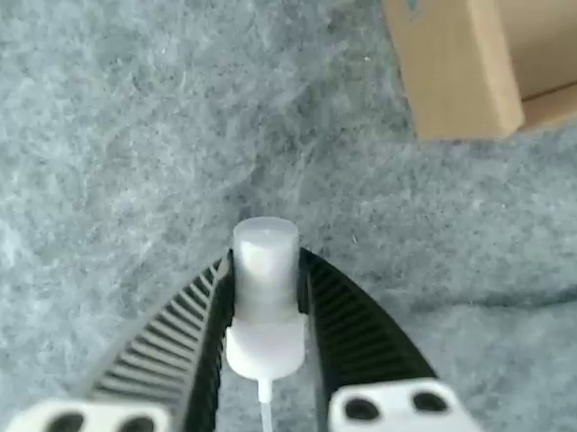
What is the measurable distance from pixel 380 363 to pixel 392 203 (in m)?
0.069

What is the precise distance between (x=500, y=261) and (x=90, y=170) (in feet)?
0.472

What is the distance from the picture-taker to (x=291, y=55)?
139 millimetres

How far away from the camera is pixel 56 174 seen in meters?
0.141

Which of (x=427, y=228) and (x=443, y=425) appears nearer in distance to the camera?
(x=443, y=425)

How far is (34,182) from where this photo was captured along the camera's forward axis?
0.462 feet

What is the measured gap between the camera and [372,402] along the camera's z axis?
0.075 metres

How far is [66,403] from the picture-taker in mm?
73

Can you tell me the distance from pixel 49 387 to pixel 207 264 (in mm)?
71

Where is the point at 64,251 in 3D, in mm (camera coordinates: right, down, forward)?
(-76, 12, 143)

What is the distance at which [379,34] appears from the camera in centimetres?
13.9

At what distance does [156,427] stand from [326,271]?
6.4cm

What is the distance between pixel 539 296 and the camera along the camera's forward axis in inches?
5.88

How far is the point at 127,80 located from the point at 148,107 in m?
0.011

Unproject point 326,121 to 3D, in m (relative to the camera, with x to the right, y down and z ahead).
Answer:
(0.013, -0.032, 0.141)

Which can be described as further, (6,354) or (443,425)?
(6,354)

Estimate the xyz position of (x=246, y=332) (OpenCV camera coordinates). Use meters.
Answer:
(-0.013, 0.035, 0.127)

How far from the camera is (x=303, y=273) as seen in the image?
123 mm

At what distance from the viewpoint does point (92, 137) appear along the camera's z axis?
14.0 cm

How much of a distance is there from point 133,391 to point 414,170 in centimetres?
10.8

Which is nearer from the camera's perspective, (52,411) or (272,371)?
(52,411)
